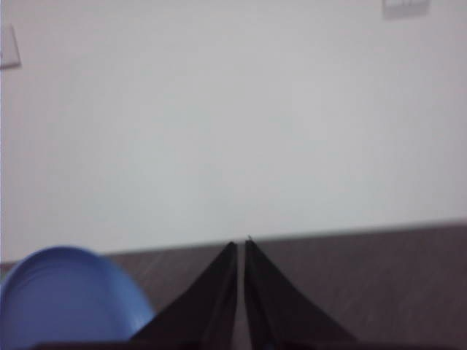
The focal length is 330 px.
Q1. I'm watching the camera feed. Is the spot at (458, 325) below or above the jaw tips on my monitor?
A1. below

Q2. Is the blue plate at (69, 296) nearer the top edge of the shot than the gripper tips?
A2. no

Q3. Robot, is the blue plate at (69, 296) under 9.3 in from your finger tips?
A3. no

